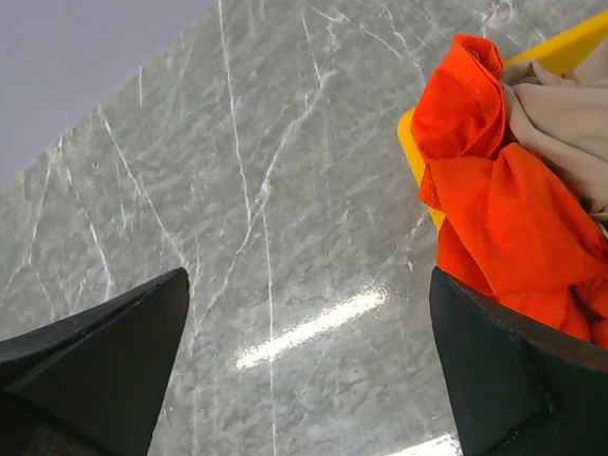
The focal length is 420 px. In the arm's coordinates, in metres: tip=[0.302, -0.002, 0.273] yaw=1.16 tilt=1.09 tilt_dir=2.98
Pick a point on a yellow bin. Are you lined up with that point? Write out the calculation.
Yellow bin: pixel (567, 49)
Going straight down, the gripper lands at: (440, 291)
Offset right in the image: about 0.112 m
Offset up in the image: about 0.179 m
Image right, in the arm's axes = (cos(yaw), sin(yaw)) = (cos(1.16), sin(1.16)) = (0.399, 0.917)
Image up, in the arm's axes = (-sin(yaw), cos(yaw)) = (-0.917, 0.399)
Move = offset right * image right + offset up * image up = 0.112 * (0.399, 0.917) + 0.179 * (-0.917, 0.399) = (-0.119, 0.174) m
New position = tip + move = (0.302, -0.002) + (-0.119, 0.174) = (0.183, 0.172) m
Distance to move = sqrt((-0.119)^2 + 0.174^2) = 0.211 m
Lined up (within 0.02 m)? 0.211 >= 0.02, so no
